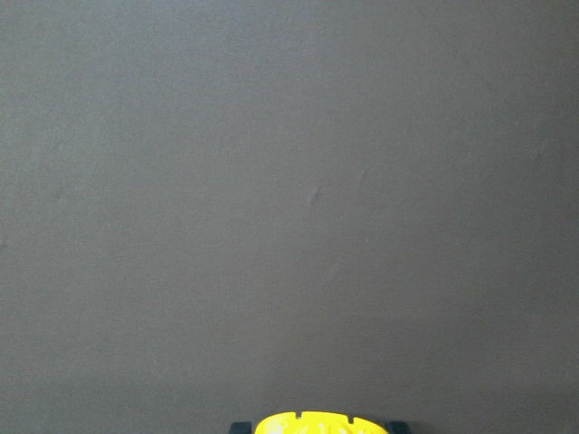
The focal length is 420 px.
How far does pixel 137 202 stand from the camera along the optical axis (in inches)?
6.63

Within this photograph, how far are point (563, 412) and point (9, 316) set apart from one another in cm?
21.9

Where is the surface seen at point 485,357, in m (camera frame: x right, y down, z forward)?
(0.076, 0.054, 0.163)

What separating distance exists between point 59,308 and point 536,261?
0.619 ft

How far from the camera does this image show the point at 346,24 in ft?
0.572

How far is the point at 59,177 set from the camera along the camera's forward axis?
169 millimetres

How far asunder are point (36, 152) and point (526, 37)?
0.677 feet

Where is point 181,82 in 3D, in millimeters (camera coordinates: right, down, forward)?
(-44, -56, 172)

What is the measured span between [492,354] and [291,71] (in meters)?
0.138

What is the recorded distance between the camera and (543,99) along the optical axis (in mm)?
172

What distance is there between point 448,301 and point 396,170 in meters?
0.056

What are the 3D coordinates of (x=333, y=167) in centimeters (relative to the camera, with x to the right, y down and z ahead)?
(1.7, -2.1, 17.0)

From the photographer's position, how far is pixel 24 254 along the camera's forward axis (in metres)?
0.167

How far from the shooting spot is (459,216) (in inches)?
6.61

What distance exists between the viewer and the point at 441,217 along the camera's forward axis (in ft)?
0.551

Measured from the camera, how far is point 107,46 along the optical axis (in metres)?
0.174

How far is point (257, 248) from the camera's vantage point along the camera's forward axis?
0.547 feet

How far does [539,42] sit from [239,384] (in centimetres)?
18.5
